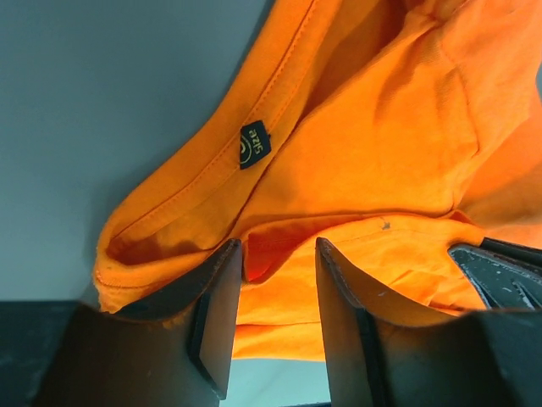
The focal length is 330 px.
Which of the collar seen at (x=278, y=254) and the black neck label seen at (x=254, y=144) is the camera farther from?
The collar, it's more distant.
Relative to the surface at (x=199, y=167), how far back does the surface at (x=179, y=242) sit?
by 21 mm
i need the depth for the surface at (x=157, y=316)
The camera is 66 mm from the surface at (x=157, y=316).
Give me the range from the camera to the surface at (x=23, y=64).
It's roughly 98 mm from the lens.
distance from camera to the surface at (x=232, y=306)?
Approximately 120 mm.
For the surface at (x=400, y=80) and the surface at (x=19, y=337), how much farther from the camera is the first?
84 mm more distance.
how far the collar seen at (x=278, y=254) from the black neck label seen at (x=254, y=144)
About 68 mm, straight-line.
